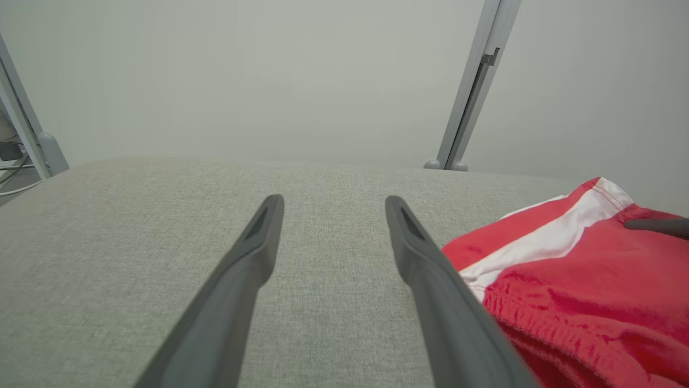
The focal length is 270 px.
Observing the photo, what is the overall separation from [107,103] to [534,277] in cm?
80.0

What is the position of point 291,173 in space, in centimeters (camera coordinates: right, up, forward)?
(-6.4, 2.5, 32.7)

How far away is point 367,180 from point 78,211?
0.957 ft

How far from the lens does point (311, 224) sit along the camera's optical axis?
0.792 ft

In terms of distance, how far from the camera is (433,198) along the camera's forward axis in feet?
0.978

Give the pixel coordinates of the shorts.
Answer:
(585,292)

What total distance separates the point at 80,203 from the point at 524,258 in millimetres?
391

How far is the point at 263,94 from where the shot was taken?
56.6 cm

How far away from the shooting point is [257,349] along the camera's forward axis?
0.494 feet

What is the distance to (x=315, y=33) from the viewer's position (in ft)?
1.651

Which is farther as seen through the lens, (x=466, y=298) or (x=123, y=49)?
(x=123, y=49)

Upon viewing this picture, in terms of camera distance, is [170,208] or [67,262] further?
[170,208]

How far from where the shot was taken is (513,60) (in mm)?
539

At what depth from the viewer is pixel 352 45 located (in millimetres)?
517

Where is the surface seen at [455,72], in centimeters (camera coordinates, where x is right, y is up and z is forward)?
(23.2, 25.4, 55.1)

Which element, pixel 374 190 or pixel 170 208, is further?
pixel 374 190

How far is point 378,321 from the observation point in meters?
0.170

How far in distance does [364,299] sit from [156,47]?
62.2 centimetres
